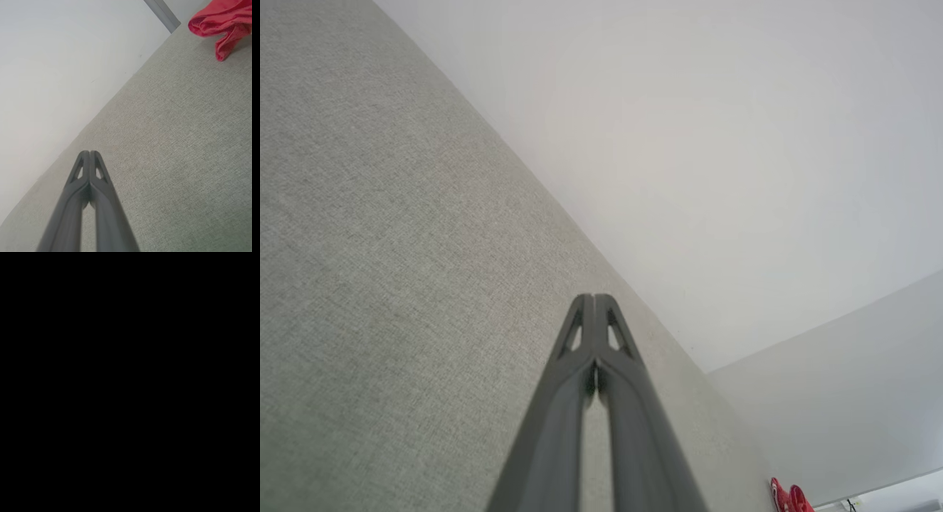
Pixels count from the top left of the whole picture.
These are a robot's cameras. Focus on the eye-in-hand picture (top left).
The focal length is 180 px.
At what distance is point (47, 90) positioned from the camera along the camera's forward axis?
1.351 ft

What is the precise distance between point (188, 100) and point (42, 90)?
1.085 feet

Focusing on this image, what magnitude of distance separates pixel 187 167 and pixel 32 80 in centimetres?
37.5

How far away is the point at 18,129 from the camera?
16.59 inches

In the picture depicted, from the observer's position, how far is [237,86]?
0.201 m

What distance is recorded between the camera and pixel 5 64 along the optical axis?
35.1 cm

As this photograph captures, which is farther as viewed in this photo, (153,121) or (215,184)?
(153,121)

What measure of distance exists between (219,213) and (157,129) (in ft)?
0.388

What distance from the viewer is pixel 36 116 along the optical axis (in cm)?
42.6

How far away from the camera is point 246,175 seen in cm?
15.8

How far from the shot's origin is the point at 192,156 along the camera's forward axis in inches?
7.71

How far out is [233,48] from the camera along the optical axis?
23.1cm

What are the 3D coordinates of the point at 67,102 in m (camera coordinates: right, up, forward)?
(-0.152, 0.061, 0.443)

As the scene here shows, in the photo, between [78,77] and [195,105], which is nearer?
[195,105]

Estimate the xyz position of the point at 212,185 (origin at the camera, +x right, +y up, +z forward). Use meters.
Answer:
(0.073, -0.051, 0.170)

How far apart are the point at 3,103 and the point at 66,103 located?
156mm

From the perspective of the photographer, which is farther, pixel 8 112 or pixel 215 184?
pixel 8 112
